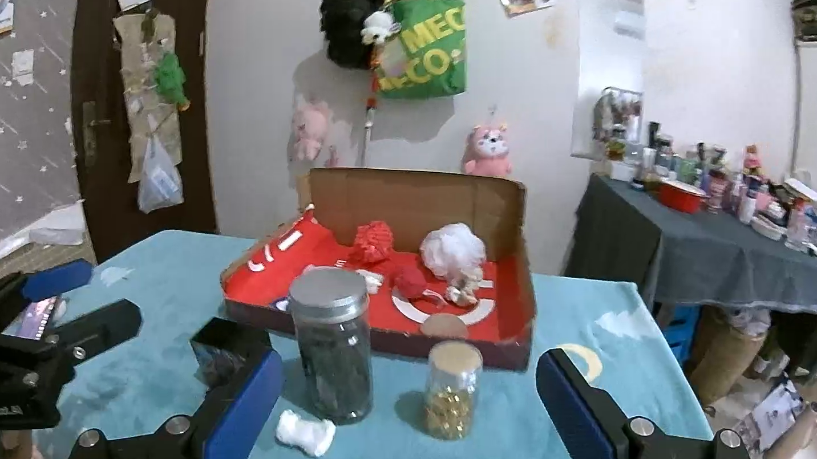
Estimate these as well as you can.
Q: Would the white puff near <452, 247> lead if the white puff near <452, 247> and the small jar near <452, 389> got reeled in toward the camera together?
A: no
Q: Treated as a south-up map, would the white wad near <304, 432> lie to the north of the white puff near <452, 247>?
A: yes
Q: Which side of the white wad near <304, 432> needs a block so the white puff near <452, 247> can't slide sideways into it, right or left, from the camera's view?
A: right
Q: If you edit the photo so the white wad near <304, 432> and the small jar near <452, 389> trade places, would the small jar near <452, 389> then be on the right or left of the white wad near <304, 432>?
A: left
Q: Moving straight from the camera at a steady speed, which of the small jar near <452, 389> or the white puff near <452, 247> would be reached later?
A: the white puff
Q: Rotate this image 180 degrees: would the white puff near <452, 247> then appear lower than the small jar near <452, 389>?
A: yes
